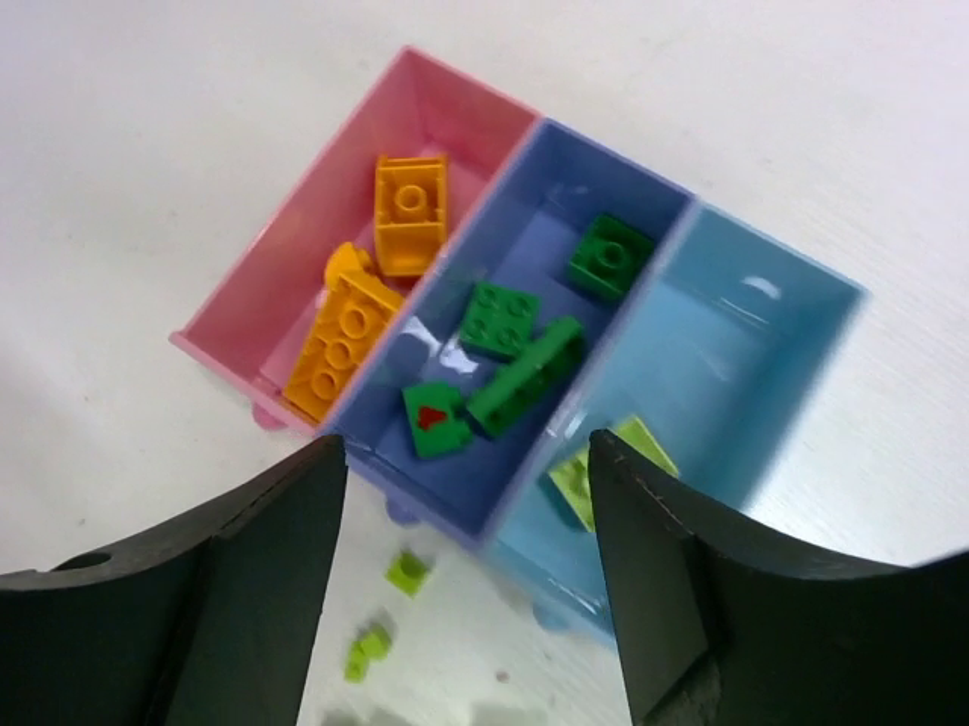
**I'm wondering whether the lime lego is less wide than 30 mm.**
Yep

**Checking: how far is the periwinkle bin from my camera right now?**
Close to 315 mm.

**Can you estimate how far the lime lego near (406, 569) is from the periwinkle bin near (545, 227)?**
It's about 184 mm.

